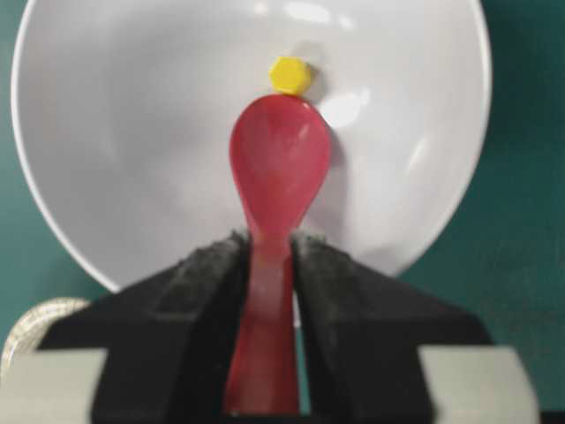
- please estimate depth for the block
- The z-distance from the camera to the block is 22.6 centimetres.
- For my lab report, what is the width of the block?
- Edge to edge, the block spans 1.8 centimetres.
